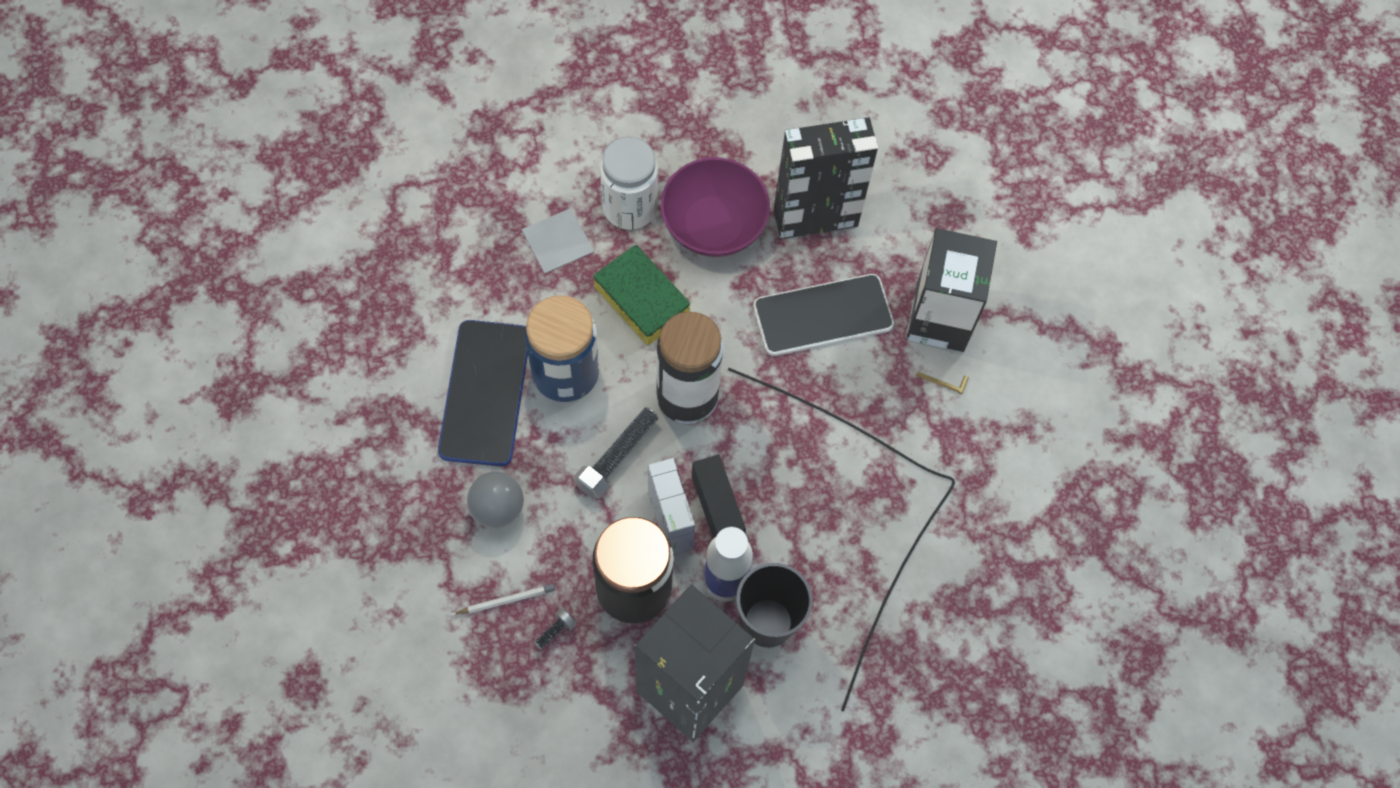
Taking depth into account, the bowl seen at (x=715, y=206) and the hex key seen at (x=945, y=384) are 0.32 m apart.
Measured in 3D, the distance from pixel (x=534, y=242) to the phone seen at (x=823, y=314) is 0.32 m.
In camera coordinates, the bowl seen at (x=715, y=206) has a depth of 1.77 m.
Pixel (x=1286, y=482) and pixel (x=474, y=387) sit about 0.85 m from each other.
